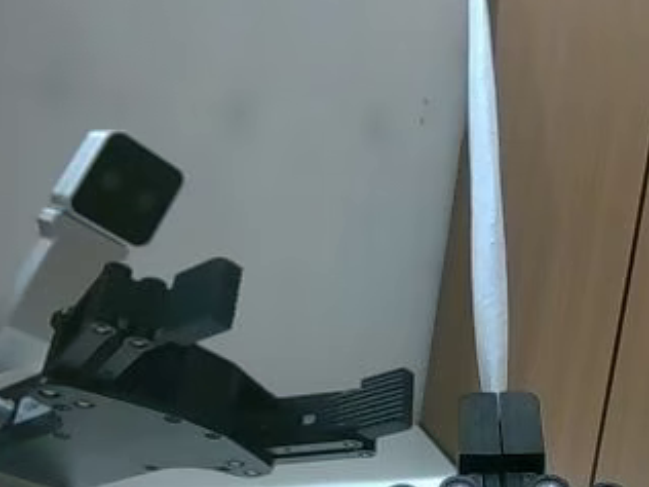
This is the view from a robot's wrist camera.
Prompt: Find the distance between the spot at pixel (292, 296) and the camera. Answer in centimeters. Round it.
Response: Around 89 cm.

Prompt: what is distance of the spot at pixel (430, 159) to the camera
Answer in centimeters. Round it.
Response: Around 89 cm.

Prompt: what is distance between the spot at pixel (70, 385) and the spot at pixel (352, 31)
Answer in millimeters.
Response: Around 663 mm.

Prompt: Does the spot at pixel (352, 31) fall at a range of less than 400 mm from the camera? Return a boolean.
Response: False

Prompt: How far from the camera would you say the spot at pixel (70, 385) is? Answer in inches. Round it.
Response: Around 9 in.

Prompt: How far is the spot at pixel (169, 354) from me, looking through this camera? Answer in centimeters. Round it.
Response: Around 26 cm.

